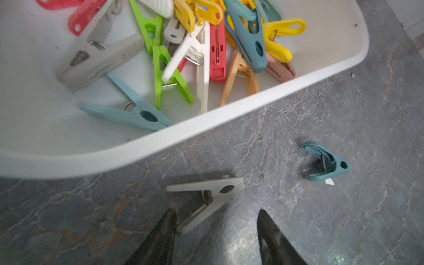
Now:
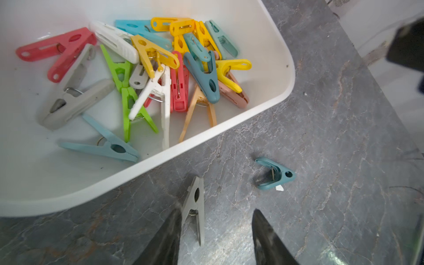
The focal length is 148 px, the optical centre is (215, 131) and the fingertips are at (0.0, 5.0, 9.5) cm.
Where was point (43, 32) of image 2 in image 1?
out of view
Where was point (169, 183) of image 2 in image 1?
[204, 165]
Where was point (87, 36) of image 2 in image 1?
out of view
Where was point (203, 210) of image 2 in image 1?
[243, 201]
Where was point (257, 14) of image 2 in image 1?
out of view
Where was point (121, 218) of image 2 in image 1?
[150, 202]
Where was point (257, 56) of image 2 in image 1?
[308, 20]
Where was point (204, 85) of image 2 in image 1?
[248, 48]
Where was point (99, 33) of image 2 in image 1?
out of view
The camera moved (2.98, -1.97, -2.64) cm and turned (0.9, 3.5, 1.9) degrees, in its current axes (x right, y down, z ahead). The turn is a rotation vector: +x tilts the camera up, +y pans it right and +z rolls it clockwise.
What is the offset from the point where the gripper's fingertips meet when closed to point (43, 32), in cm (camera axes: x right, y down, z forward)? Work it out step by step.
In image 1: out of view, so can't triangulate
Depth ≈ 12.7 cm
Right of the camera ≈ -14.8 cm
Down from the camera ≈ -7.9 cm
From the fingertips = (right, down, depth) - fingertips = (-14.8, -7.9, 12.7) - (0.0, 5.0, 9.5) = (-14.8, -12.9, 3.2) cm
Would closing now pinch that exact spot? no
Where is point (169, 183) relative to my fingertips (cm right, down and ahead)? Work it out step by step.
In image 1: (204, 165)
Lens distortion: small
Corrected for the turn = (204, 165) rotated by (-0.9, -3.5, -1.9) degrees = (196, 168)
Parallax in x = 196 - 169 = 27 px
Pixels from centre = 196 - 215 = -19 px
Depth = (focal length * move right - pixels from centre * move ahead) / parallax = (148 * 2.98 - (-19) * (-2.64)) / 27 = (441.04 - 50.16) / 27 = 390.88 / 27 = 14.5 cm
Right of the camera ≈ -4.5 cm
Down from the camera ≈ 4.8 cm
From the fingertips = (right, down, depth) - fingertips = (-4.5, 4.8, 14.5) - (0.0, 5.0, 9.5) = (-4.5, -0.2, 5.0) cm
Would closing now pinch that exact spot? no
